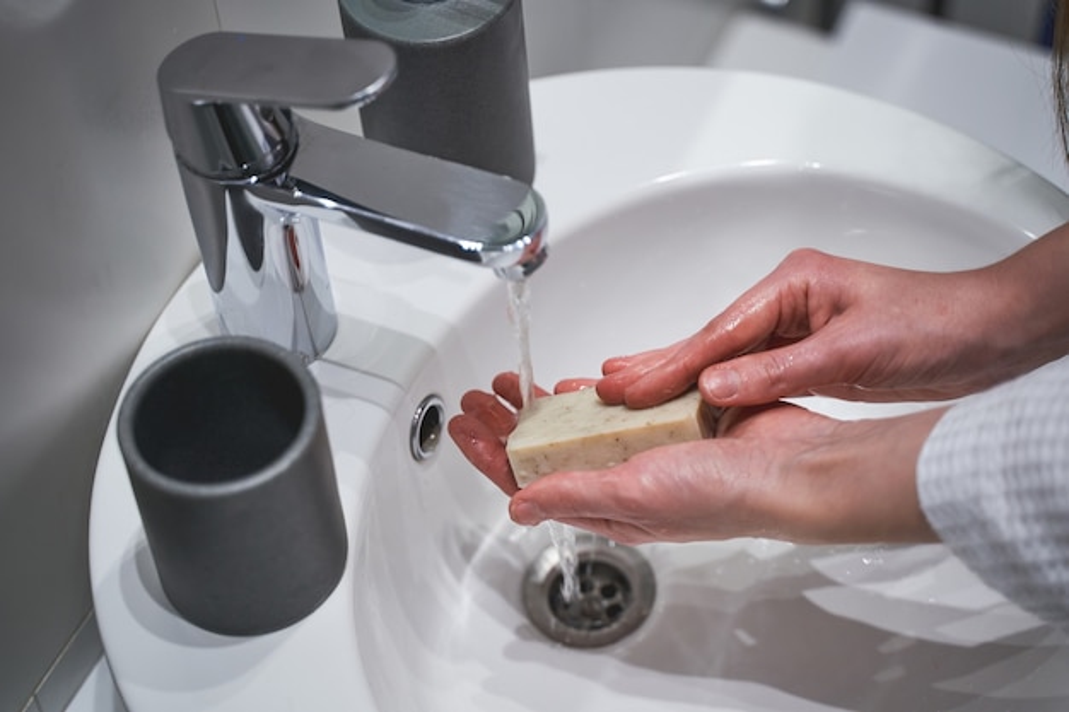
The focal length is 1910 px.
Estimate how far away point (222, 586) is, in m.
0.732
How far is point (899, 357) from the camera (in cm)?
86.7
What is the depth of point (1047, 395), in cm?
71.0
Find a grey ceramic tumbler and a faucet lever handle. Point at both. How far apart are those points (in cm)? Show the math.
Grey ceramic tumbler: at (234, 484), depth ≈ 68.9 cm
Faucet lever handle: at (260, 94), depth ≈ 70.7 cm
Offset across the image ≈ 14.3 cm
Depth offset = 70.7 - 68.9 = 1.8 cm
Distance = √(offset across the image² + depth offset²) = √(14.3² + 1.8²) = 14.4 cm
